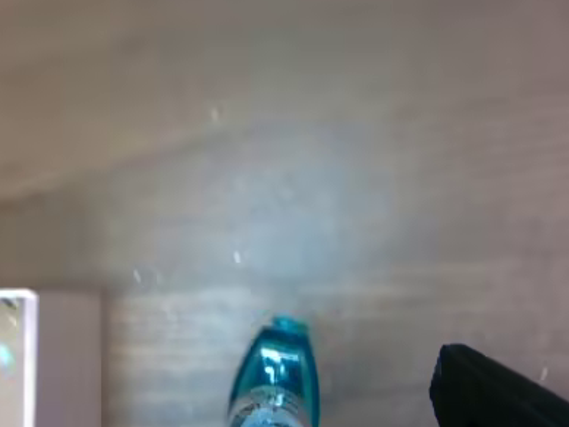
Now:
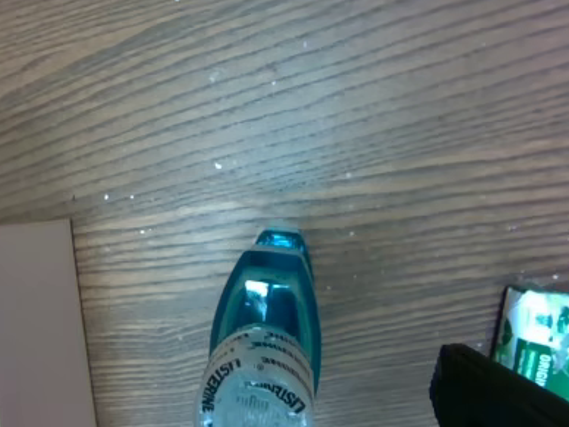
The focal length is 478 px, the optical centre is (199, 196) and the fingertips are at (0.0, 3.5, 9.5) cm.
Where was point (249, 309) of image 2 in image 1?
[263, 373]
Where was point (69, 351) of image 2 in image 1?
[89, 411]
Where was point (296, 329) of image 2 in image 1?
[301, 392]
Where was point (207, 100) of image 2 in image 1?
[234, 201]
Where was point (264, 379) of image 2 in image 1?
[277, 419]
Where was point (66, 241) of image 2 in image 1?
[96, 313]
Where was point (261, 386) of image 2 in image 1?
[275, 425]
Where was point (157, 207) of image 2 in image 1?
[182, 290]
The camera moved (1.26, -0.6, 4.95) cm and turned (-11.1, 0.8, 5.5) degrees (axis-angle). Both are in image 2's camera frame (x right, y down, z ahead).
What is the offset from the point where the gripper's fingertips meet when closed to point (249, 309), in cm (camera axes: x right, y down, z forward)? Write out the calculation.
In image 1: (263, 373)
Lens distortion: small
Corrected for the turn = (263, 373) rotated by (11.1, -0.8, -5.5) degrees = (265, 267)
Parallax in y = 267 - 309 = -42 px
Pixels from centre = 267 - 196 = 71 px
Depth = (focal length · move down - pixels from centre · move ahead) / parallax = (478 · (-0.6) - 71 · 4.95) / (-42) = (-286.8 - 351.45) / (-42) = -638.25 / (-42) = 15.2 cm
Right of the camera = (x - centre x) · depth / focal length = (249 - 199) · 15.2 / 478 = 1.6 cm
Down from the camera = (y - centre y) · depth / focal length = (309 - 196) · 15.2 / 478 = 3.6 cm
Offset = (right, down, depth) - fingertips = (1.6, 3.6, 15.2) - (0.0, 3.5, 9.5) = (1.6, 0.1, 5.7) cm
Between the fingers? no
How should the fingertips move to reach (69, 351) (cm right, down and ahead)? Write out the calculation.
In image 1: (89, 411)
Lens distortion: small
Corrected for the turn = (89, 411) rotated by (11.1, -0.8, -5.5) degrees = (105, 317)
Parallax in x = 105 - 69 = 36 px
Pixels from centre = 105 - 199 = -94 px
Depth = (focal length · move right - pixels from centre · move ahead) / parallax = (478 · 1.26 - (-94) · 4.95) / 36 = (602.28 - (-465.3)) / 36 = 1067.58 / 36 = 29.7 cm
Right of the camera = (x - centre x) · depth / focal length = (69 - 199) · 29.7 / 478 = -8.1 cm
Down from the camera = (y - centre y) · depth / focal length = (351 - 196) · 29.7 / 478 = 9.6 cm
Offset = (right, down, depth) - fingertips = (-8.1, 9.6, 29.7) - (0.0, 3.5, 9.5) = (-8.1, 6.1, 20.2) cm
Between the fingers? no
